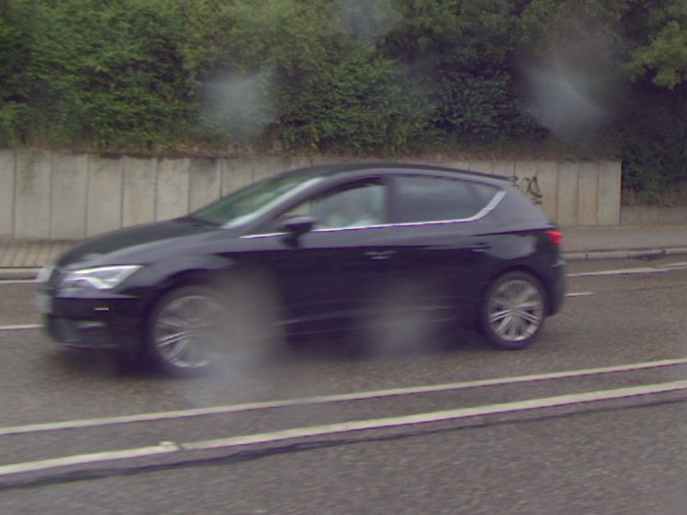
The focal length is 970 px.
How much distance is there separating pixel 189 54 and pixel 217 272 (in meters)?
8.78

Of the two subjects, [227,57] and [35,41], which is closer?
[35,41]

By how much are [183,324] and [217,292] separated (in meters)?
0.36

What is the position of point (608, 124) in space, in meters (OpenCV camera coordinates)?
(5.44, -2.61, 19.30)

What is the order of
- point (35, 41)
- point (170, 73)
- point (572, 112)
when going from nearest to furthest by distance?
point (35, 41), point (170, 73), point (572, 112)

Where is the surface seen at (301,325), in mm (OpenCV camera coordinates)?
(-292, 463, 7055)

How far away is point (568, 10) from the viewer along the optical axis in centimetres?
1641

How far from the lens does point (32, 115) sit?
14.5 meters

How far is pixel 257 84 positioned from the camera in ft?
49.9

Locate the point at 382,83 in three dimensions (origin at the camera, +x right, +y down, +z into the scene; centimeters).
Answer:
(69, -286, 1635)

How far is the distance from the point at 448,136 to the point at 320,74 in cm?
267

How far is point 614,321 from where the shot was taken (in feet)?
29.1

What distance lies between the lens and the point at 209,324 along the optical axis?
270 inches

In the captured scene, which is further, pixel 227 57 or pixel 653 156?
pixel 653 156

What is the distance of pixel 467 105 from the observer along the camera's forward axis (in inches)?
657

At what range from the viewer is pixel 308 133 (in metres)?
15.7

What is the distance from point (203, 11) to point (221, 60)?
89 centimetres

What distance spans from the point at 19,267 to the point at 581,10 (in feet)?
33.1

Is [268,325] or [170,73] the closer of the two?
[268,325]

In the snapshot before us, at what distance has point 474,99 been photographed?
16.6 m

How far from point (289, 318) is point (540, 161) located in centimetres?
1158

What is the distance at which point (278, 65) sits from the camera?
1503cm

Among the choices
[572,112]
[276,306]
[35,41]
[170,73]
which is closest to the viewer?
[276,306]
